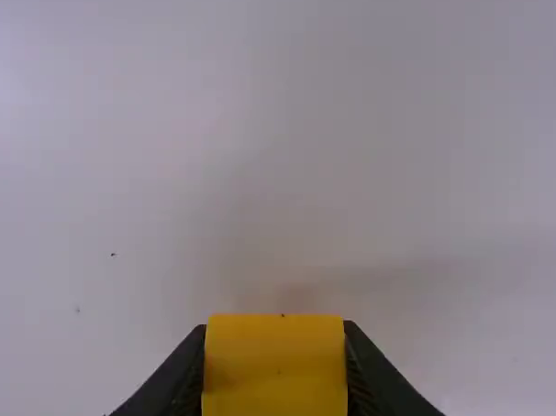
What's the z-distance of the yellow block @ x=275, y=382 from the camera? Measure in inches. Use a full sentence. From where the picture was taken, the yellow block @ x=275, y=382 is about 2.9 inches away.
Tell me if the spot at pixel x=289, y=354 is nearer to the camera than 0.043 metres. no
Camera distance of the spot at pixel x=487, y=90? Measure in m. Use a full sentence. The camera is separated from the spot at pixel x=487, y=90 by 0.088 metres.
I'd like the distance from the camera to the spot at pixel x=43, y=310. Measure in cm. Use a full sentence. The estimated depth of the spot at pixel x=43, y=310 from the camera is 11.7 centimetres.
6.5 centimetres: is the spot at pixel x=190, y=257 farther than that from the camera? yes
